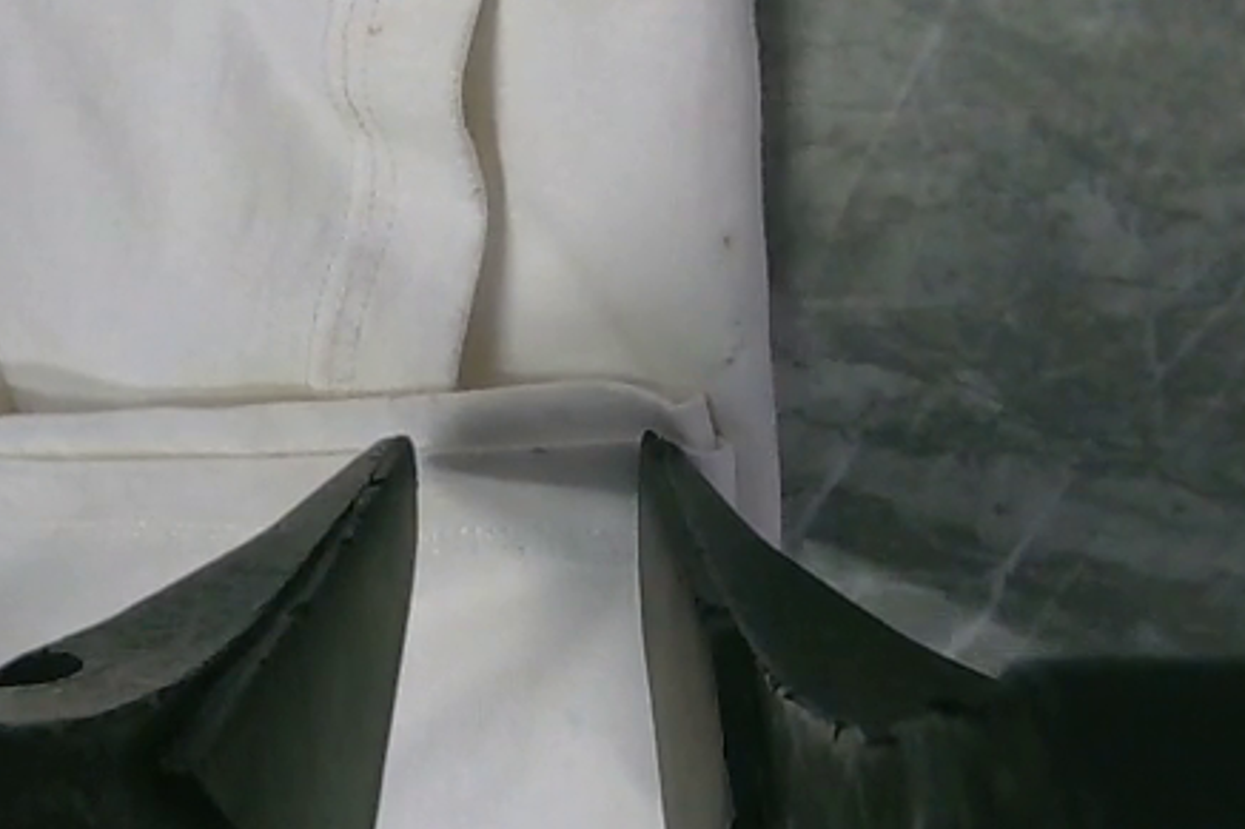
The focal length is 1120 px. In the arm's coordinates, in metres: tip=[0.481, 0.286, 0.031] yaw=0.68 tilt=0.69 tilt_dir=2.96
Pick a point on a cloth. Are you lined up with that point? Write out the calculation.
Cloth: pixel (229, 47)
Going straight down, the gripper lands at: (545, 448)
Error right in the image ≈ -0.050 m
Error up in the image ≈ 0.052 m
Image right, in the arm's axes = (cos(yaw), sin(yaw)) = (cos(0.68), sin(0.68)) = (0.778, 0.629)
Image up, in the arm's axes = (-sin(yaw), cos(yaw)) = (-0.629, 0.778)
Move = error right * image right + error up * image up = -0.050 * (0.778, 0.629) + 0.052 * (-0.629, 0.778) = (-0.072, 0.009) m
Target = tip + move = (0.481, 0.286) + (-0.072, 0.009) = (0.409, 0.295) m
Distance to move = sqrt((-0.072)^2 + 0.009^2) = 0.073 m
Lined up (within 0.02 m)? 0.073 >= 0.02, so no
